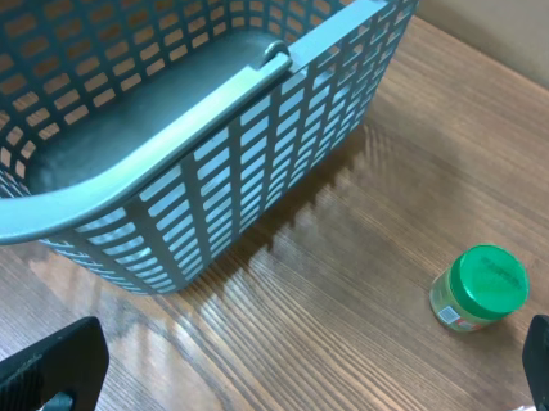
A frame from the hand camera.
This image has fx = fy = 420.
I'd like to know the width of the jar at 480,288. In cm, please. Answer in a sentence.
The real width of the jar at 480,288 is roughly 6 centimetres.

Order the grey basket at 134,93 and the jar at 480,288 by distance to the camera: which is closest? Answer in a sentence.
For the grey basket at 134,93 versus the jar at 480,288, closer to the camera is the jar.

Can you measure the grey basket at 134,93 to the jar at 480,288 (cm)? Answer in a sentence.
The grey basket at 134,93 and the jar at 480,288 sit about 45 centimetres from each other.

How long would the jar at 480,288 be if I held it up to a ruler (cm)? Answer in a sentence.
In the real world, the longest dimension of the jar at 480,288 is about 10 centimetres.

